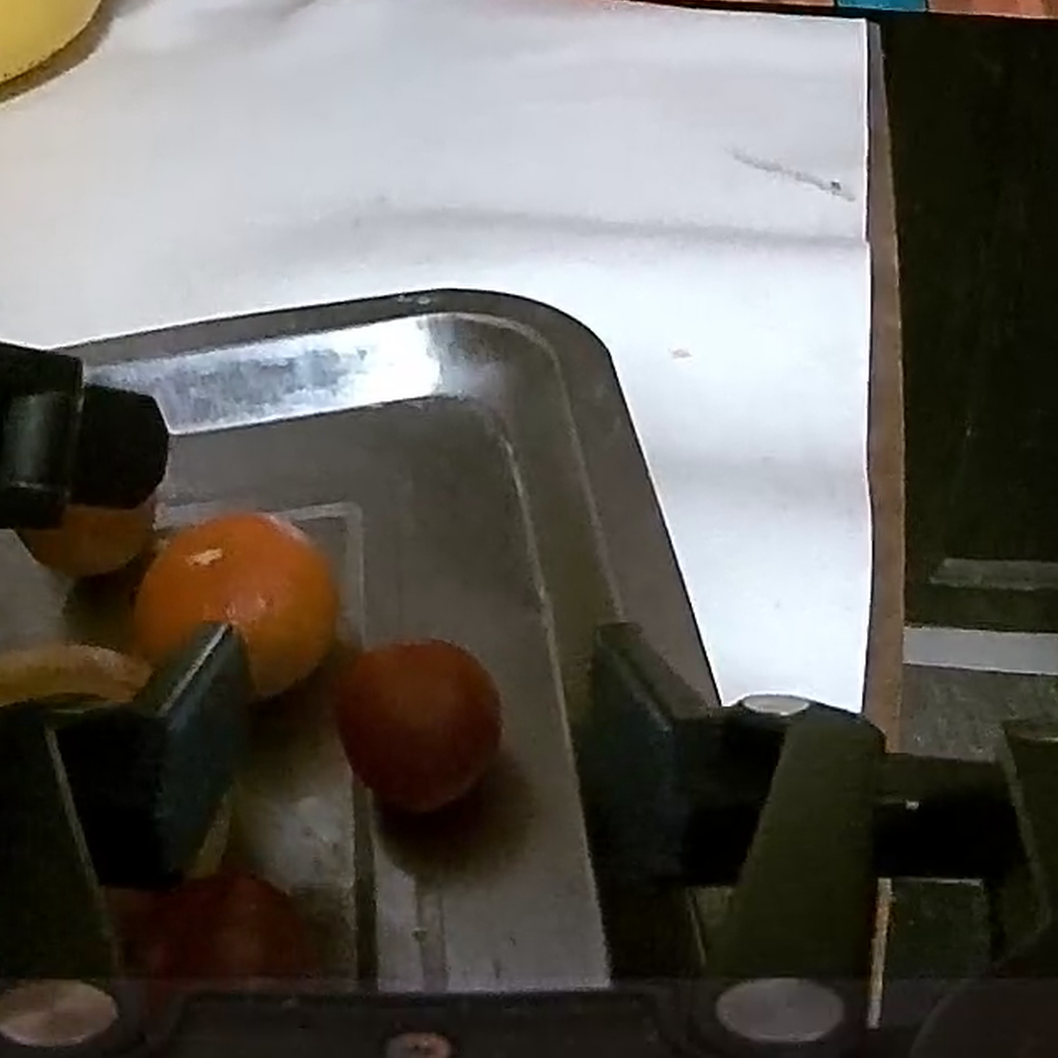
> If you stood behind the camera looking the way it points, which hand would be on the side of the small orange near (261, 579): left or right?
Left
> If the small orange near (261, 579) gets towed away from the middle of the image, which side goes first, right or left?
Left
